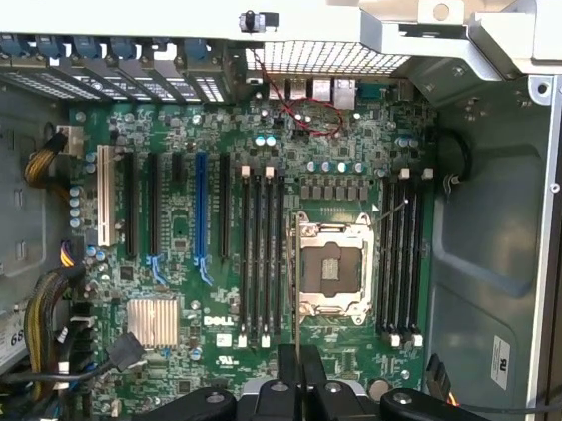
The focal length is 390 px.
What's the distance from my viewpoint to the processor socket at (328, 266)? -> around 14.0 inches
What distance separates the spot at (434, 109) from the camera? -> around 13.9 inches
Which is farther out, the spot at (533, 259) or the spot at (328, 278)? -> the spot at (328, 278)
